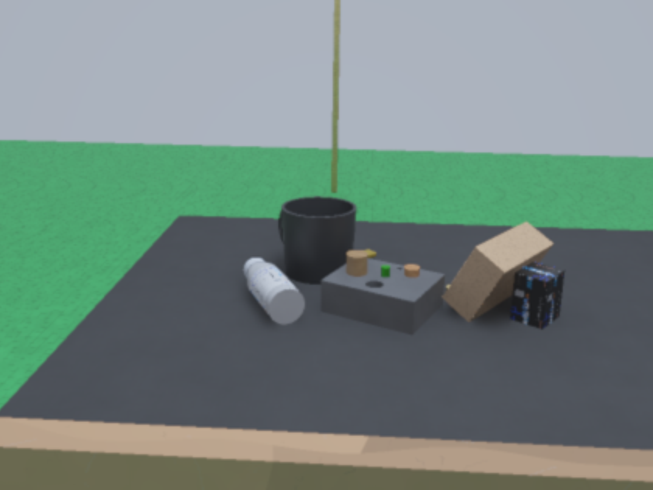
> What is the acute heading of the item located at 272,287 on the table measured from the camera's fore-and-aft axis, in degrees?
23
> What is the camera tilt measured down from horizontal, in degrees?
20
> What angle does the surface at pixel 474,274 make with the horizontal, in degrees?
90
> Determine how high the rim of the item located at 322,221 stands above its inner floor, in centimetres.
8.7
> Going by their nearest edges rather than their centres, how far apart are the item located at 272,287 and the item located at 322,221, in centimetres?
3.2
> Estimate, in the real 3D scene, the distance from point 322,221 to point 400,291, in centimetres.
14.7
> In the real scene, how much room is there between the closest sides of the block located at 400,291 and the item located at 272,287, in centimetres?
2.7
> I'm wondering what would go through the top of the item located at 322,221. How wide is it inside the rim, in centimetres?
9.1
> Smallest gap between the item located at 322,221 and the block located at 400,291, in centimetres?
2.1
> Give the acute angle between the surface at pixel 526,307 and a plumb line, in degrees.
0
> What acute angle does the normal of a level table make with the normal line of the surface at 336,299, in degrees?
90
